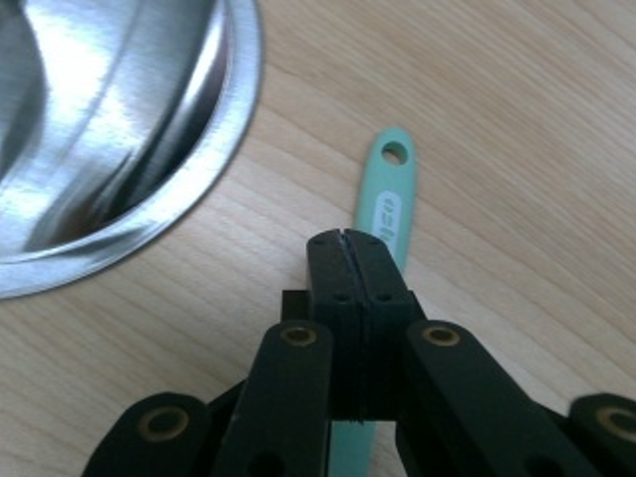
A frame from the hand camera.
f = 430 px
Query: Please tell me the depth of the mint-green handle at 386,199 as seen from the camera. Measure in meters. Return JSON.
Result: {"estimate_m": 0.122}
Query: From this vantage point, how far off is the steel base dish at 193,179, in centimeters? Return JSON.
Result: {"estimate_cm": 11.7}
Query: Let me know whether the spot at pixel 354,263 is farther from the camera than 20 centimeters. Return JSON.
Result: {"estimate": false}
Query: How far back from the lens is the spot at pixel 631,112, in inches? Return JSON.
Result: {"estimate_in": 5.6}
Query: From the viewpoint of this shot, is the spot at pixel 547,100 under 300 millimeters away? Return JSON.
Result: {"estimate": true}
